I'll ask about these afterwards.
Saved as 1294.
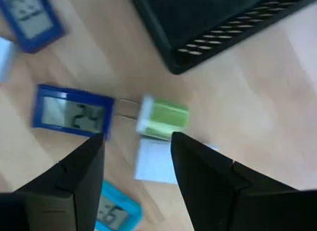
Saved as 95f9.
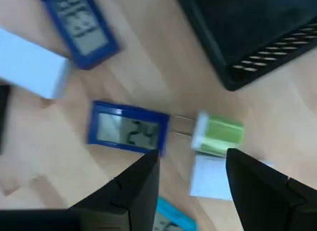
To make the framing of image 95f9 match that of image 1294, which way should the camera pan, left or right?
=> Right
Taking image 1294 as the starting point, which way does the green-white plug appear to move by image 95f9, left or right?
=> Right
